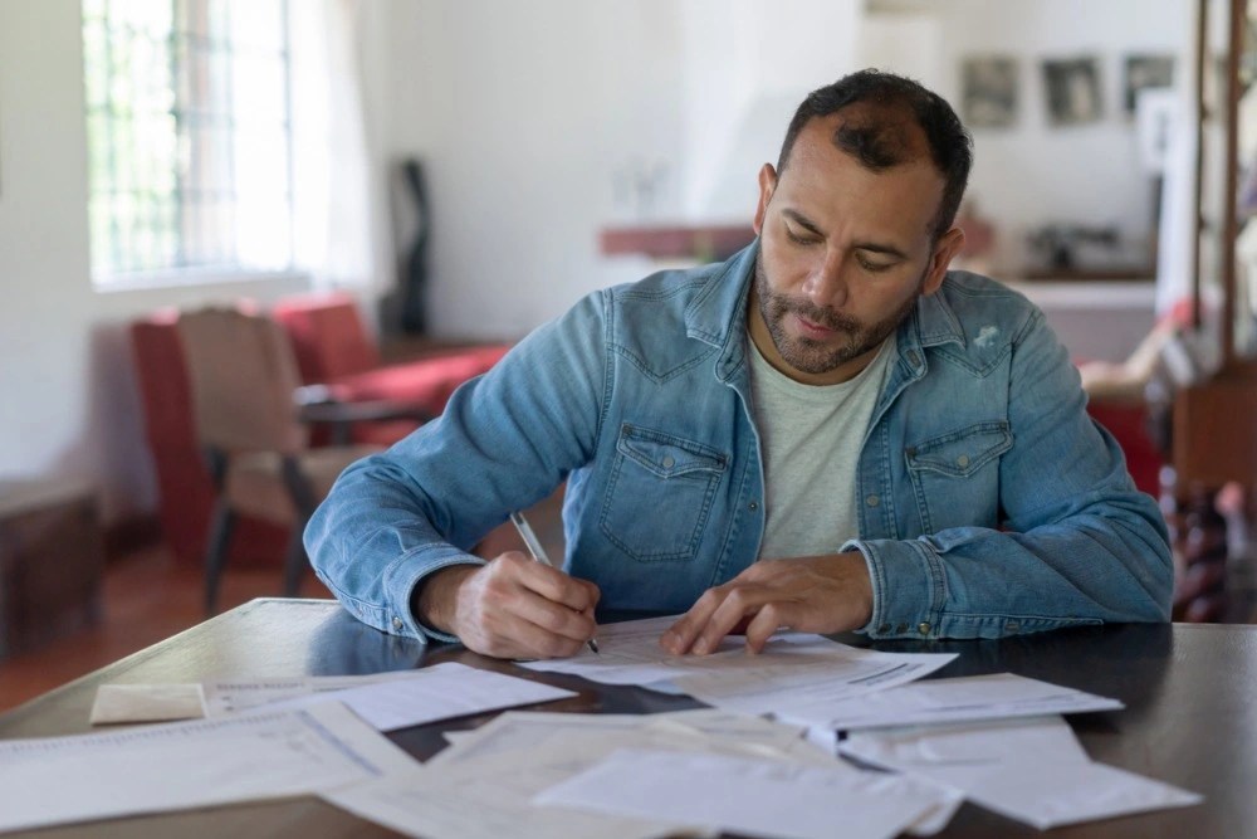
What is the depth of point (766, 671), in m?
1.295
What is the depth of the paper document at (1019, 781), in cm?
105.3
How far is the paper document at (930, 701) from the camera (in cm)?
118.0
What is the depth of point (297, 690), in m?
1.240
